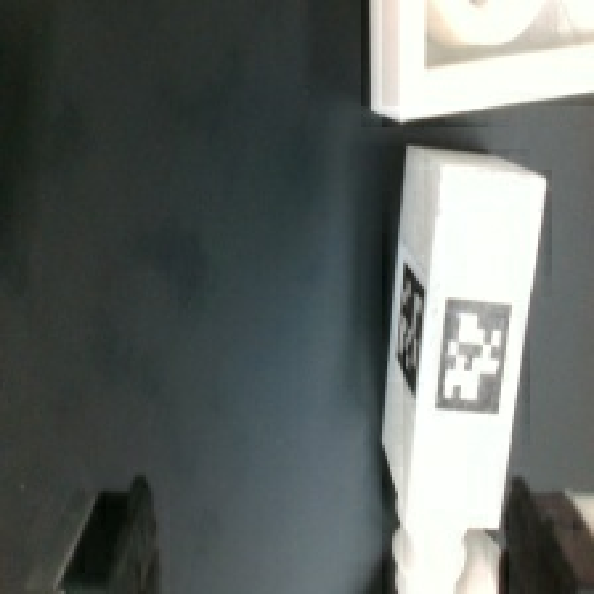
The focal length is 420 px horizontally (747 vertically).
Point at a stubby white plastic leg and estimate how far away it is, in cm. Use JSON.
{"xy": [468, 224], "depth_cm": 11.8}
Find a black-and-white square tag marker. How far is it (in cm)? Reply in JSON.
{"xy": [475, 332], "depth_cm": 12.4}
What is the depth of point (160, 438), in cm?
15.3
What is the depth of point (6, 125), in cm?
13.1
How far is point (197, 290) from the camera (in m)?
0.145
